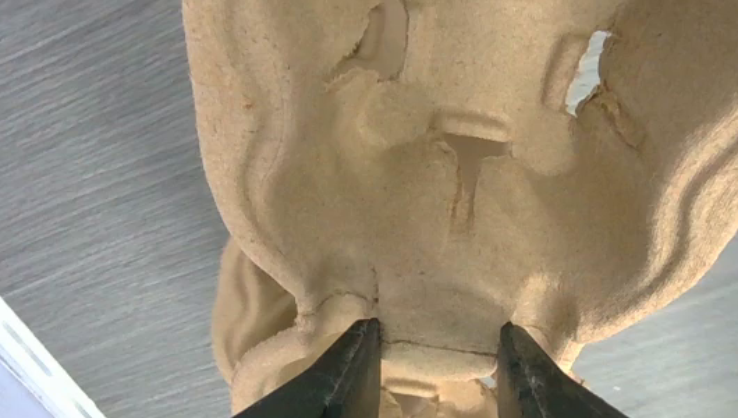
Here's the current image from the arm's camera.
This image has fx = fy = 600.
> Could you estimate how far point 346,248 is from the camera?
5.7 in
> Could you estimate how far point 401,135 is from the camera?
6.2 in
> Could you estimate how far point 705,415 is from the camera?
13.1 in
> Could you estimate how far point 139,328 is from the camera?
13.7 in
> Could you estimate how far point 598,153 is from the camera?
5.7 in
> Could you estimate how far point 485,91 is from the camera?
6.0 in
